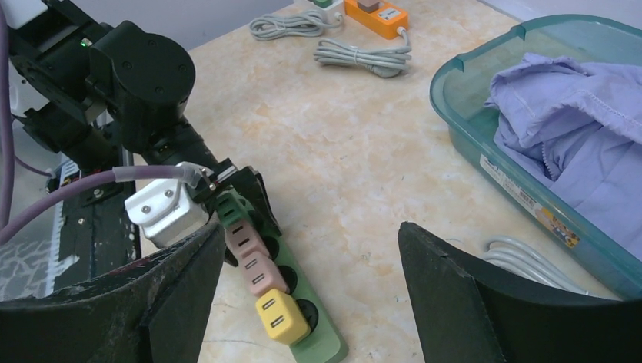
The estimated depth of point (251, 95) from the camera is 61.1 centimetres.
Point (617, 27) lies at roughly 39.0 centimetres from the camera.
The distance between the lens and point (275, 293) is 29.7 centimetres.
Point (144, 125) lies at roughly 27.8 centimetres from the camera.
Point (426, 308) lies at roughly 11.4 centimetres from the camera.
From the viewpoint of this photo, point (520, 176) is 30.3 centimetres away.
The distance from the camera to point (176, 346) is 9.8 centimetres.
